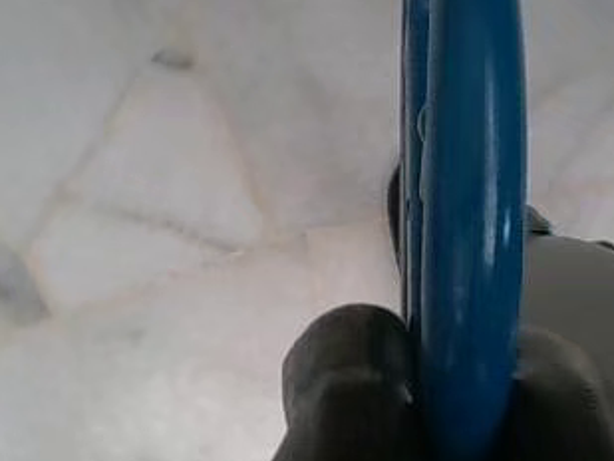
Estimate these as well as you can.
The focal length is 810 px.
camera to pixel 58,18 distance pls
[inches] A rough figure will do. 25 inches
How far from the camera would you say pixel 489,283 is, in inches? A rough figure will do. 3 inches
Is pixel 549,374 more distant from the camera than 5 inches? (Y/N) N
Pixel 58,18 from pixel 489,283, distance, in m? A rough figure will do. 0.64 meters
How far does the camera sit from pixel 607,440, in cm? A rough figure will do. 7 centimeters
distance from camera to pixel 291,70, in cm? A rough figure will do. 62 centimeters
